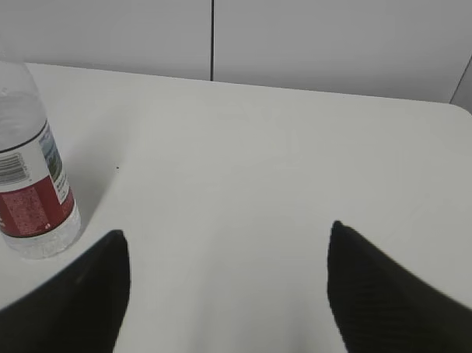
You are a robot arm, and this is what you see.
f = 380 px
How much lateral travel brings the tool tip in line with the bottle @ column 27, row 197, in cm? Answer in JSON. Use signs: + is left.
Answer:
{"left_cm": 14.6}
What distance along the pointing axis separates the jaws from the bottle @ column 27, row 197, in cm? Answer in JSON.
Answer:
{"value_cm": 15.6}
